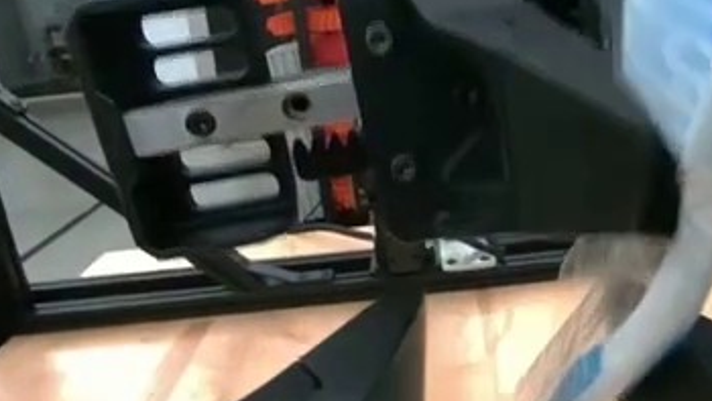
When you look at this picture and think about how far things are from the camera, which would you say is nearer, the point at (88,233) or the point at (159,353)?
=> point at (159,353)
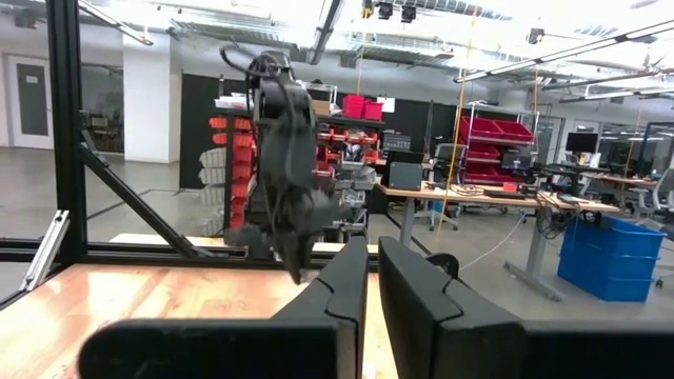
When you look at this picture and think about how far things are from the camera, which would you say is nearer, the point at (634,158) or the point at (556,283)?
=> point at (556,283)
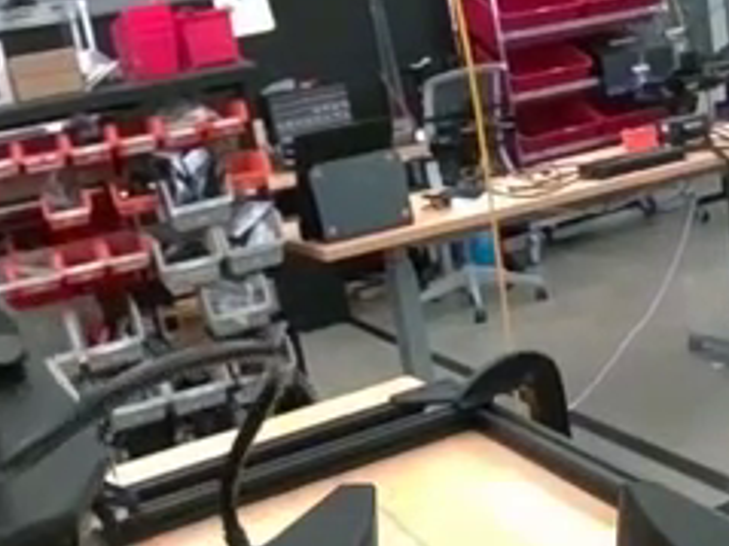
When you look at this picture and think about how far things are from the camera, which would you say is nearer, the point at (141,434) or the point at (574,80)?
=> point at (141,434)
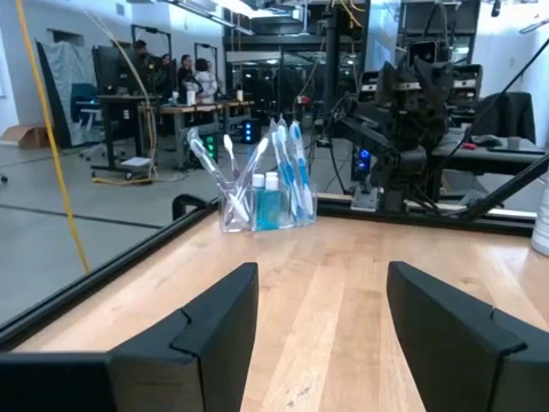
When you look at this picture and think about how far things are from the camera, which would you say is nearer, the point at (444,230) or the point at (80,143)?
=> point at (444,230)
